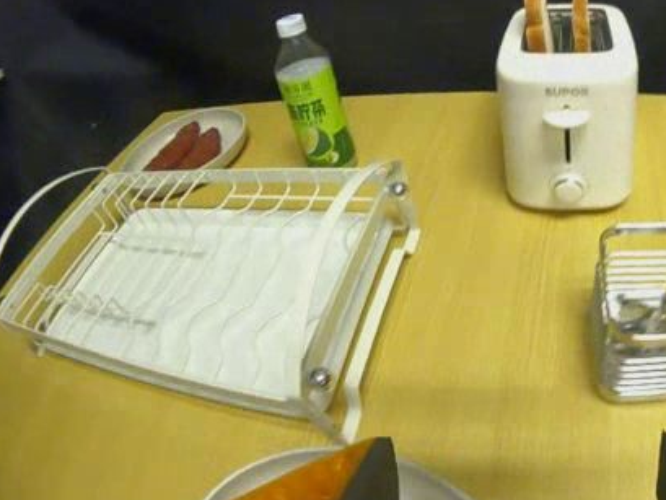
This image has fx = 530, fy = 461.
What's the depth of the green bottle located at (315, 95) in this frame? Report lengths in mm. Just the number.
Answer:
538
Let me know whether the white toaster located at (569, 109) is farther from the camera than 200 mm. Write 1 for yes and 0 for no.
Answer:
1
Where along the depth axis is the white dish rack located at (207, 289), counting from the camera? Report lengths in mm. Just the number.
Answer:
514
